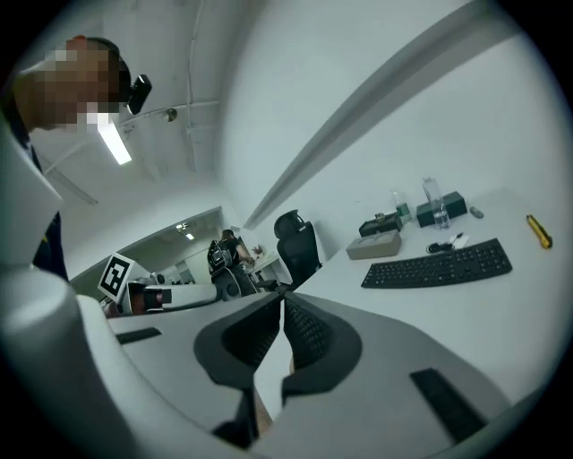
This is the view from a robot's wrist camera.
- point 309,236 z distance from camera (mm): 1141
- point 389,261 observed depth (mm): 448
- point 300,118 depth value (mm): 755
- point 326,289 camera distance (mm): 532
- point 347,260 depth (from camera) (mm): 671
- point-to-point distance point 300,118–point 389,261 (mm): 958
